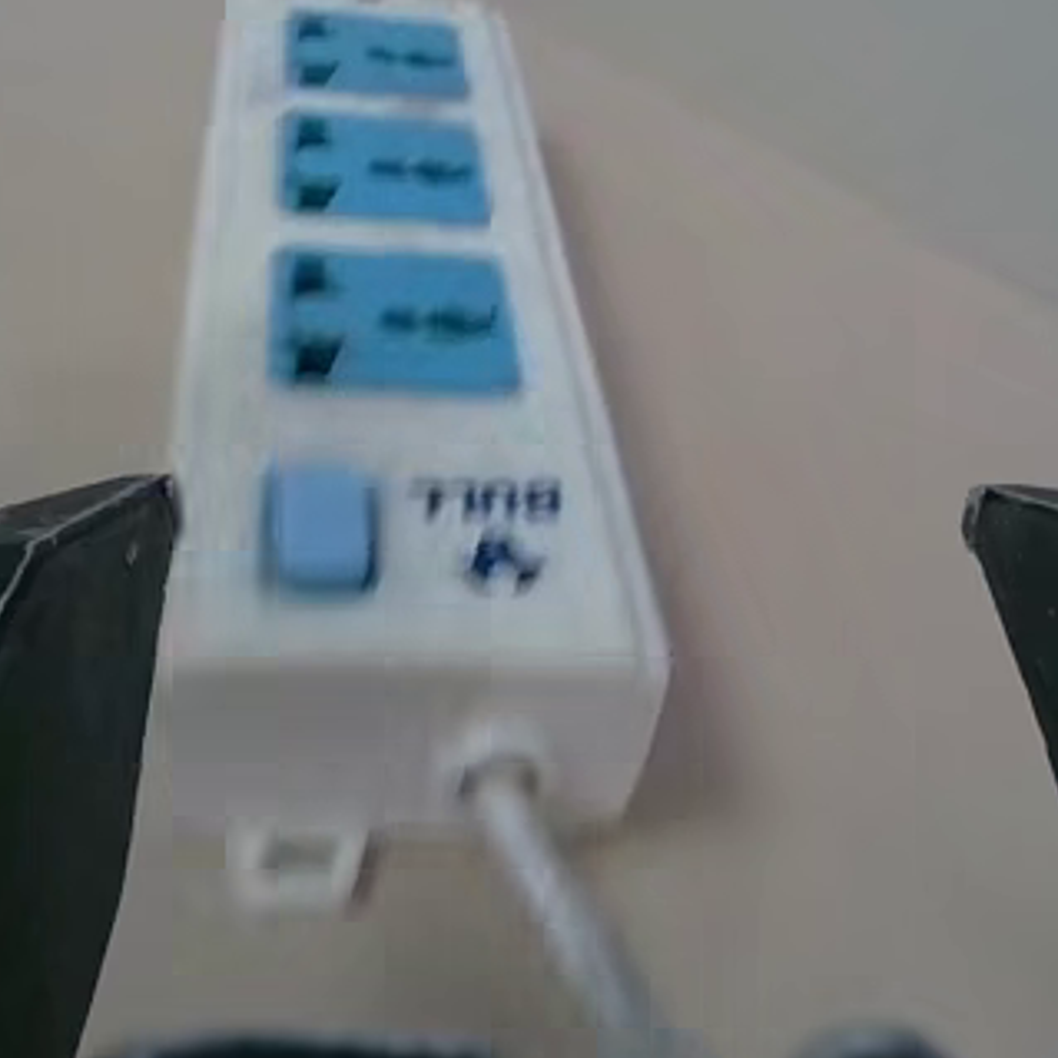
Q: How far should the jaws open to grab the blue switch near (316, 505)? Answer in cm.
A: That'd be about 1.4 centimetres.
